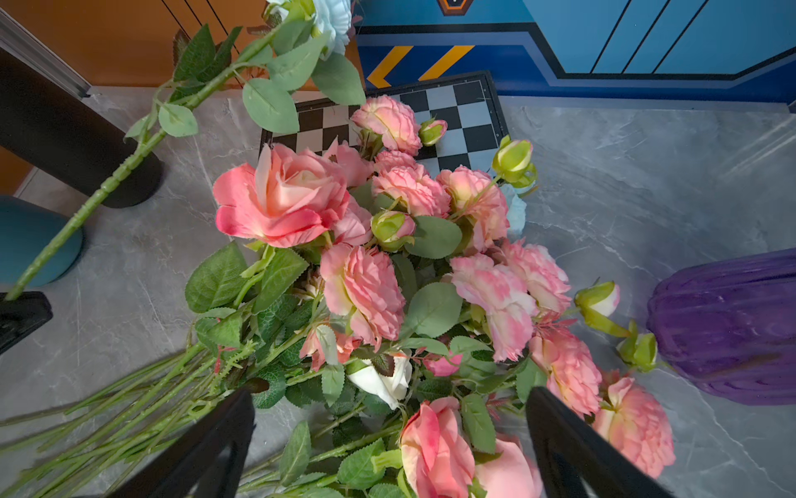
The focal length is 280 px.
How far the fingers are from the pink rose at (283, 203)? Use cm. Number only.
10.9
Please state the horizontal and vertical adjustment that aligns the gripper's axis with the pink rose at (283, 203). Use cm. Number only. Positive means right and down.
-5.9, -3.8
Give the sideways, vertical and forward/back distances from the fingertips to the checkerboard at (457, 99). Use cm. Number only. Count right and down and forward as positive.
8.5, -8.2, 33.9
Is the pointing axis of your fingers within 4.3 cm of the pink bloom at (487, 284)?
No
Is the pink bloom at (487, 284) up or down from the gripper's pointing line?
down
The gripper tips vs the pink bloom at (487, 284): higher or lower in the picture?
Lower
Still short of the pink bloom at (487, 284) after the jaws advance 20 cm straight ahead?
No
